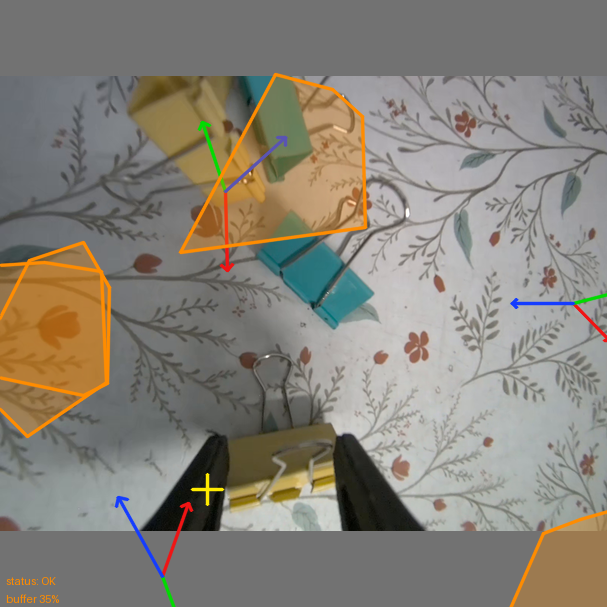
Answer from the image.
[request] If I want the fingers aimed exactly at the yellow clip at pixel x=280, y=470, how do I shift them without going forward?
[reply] Right by 0.001 m, down by 0.012 m.
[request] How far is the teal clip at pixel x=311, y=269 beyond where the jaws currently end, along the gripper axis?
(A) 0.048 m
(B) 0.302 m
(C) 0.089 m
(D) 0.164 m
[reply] (A) 0.048 m
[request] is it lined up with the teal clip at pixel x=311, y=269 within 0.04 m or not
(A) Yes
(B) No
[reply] (B) No
